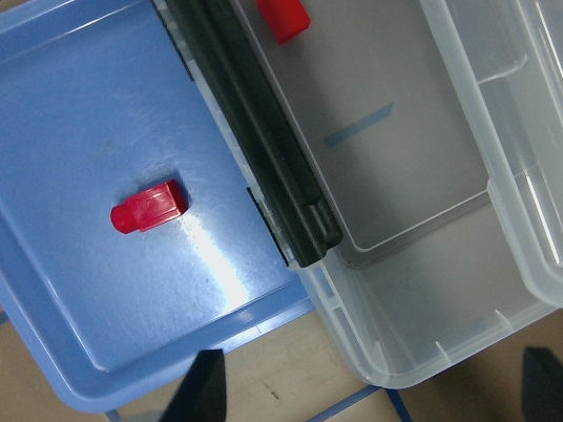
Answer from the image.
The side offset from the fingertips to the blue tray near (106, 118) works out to 0.212 metres to the left.
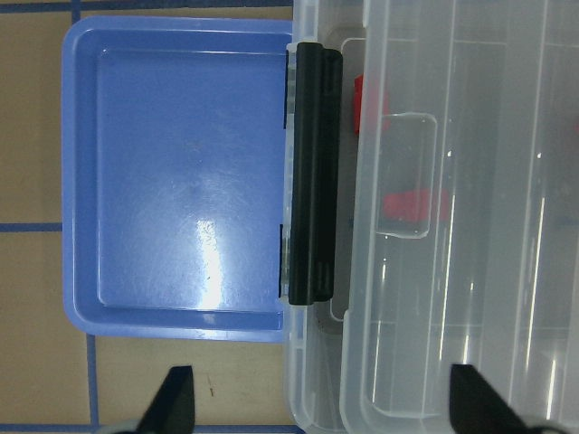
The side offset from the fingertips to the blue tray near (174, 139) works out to 0.140 metres to the left.
